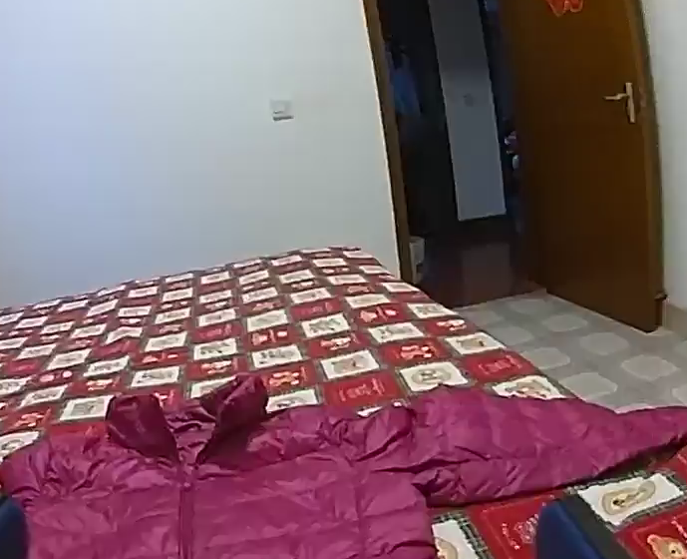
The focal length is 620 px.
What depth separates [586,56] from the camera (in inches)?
89.69

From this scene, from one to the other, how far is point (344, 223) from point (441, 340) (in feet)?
5.79

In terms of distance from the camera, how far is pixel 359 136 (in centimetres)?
259.0

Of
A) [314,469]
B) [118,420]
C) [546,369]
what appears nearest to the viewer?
[314,469]

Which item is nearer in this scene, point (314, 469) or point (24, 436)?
point (314, 469)

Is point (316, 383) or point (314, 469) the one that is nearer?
point (314, 469)

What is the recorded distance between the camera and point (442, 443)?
556 mm

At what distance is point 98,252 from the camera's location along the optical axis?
2358 mm

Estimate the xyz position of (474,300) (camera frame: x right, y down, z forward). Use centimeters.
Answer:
(64.9, 10.1, 298.8)

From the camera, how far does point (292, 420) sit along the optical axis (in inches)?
25.47

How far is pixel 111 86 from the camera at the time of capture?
2.26 metres

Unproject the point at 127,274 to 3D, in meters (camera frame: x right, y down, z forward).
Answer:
(-0.888, -0.030, 2.408)

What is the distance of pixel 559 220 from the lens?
2774 mm

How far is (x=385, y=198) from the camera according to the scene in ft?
8.77

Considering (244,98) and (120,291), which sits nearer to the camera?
(120,291)

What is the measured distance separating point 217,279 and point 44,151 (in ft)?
4.12

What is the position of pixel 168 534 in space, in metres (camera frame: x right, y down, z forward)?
(-0.150, 0.221, 0.482)

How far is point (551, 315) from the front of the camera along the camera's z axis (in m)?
2.62

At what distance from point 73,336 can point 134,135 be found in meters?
1.37

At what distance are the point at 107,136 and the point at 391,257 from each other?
132.7cm

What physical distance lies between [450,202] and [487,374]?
12.216 ft

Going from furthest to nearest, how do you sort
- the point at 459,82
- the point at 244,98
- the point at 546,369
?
the point at 459,82, the point at 244,98, the point at 546,369

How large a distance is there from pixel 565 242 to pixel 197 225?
168.2 cm
